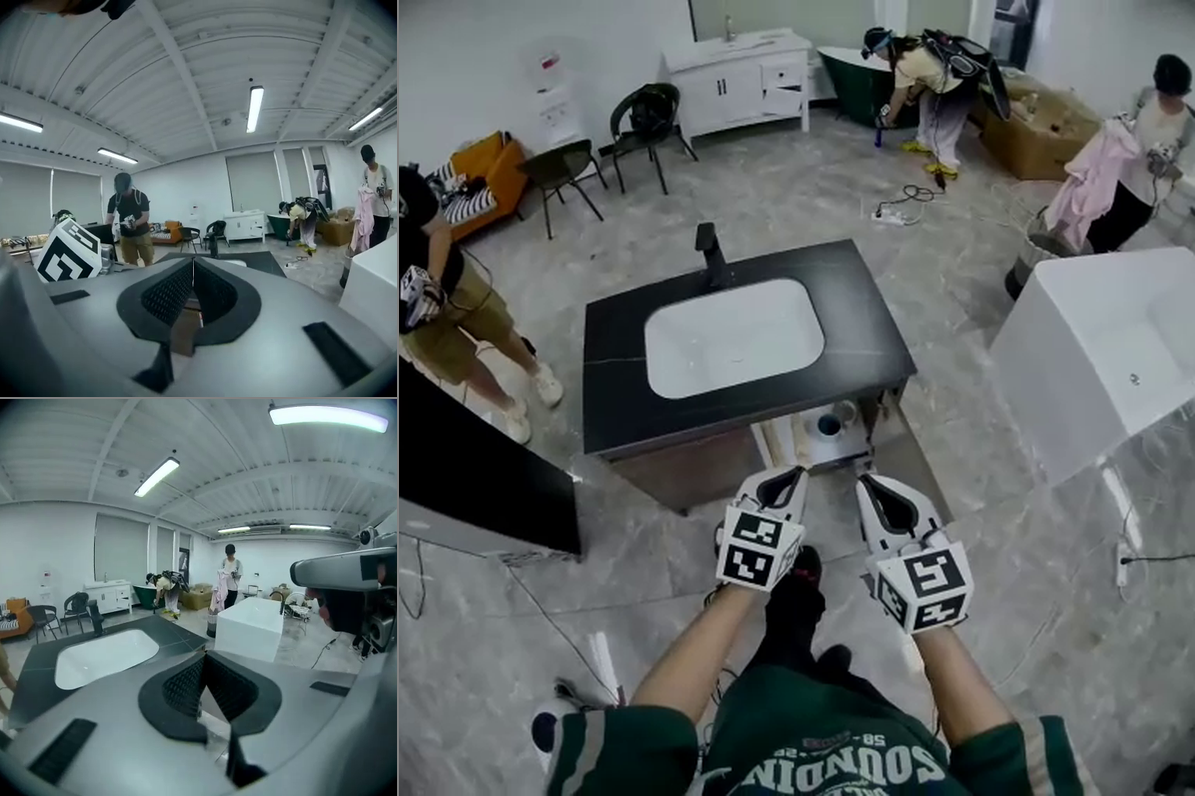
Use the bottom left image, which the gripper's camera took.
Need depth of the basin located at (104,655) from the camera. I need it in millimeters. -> 468 millimeters.
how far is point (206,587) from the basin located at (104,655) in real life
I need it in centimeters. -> 313.6 centimeters.
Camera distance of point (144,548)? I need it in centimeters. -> 332.5 centimeters.
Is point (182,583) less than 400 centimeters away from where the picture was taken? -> Yep.
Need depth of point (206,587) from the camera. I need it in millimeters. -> 3468 millimeters.
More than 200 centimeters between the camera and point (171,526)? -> Yep.
